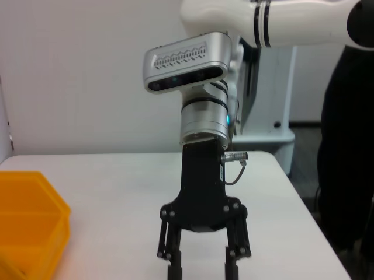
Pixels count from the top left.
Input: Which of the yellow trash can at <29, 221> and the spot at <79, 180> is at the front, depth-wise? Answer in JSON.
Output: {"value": "yellow trash can at <29, 221>"}
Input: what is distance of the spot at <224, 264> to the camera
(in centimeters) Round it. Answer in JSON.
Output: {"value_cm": 50}
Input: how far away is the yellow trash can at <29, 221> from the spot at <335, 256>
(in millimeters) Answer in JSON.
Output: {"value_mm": 437}
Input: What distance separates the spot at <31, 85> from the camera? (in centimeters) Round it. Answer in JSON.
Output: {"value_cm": 78}
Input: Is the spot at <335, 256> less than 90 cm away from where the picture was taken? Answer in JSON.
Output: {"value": true}
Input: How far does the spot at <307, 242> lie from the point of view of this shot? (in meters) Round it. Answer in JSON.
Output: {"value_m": 0.54}
